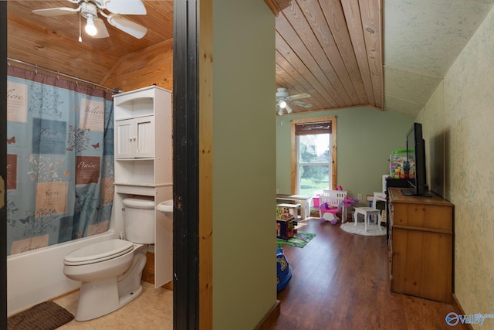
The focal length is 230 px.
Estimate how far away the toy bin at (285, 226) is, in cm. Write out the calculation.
Edges: (286, 218), (286, 239)
True size ≈ 32.4 cm
Apparent size = 239 - 218 = 21 px
Depth = focal length × true size / apparent size = 230 × 32.4 / 21 = 354.9 cm
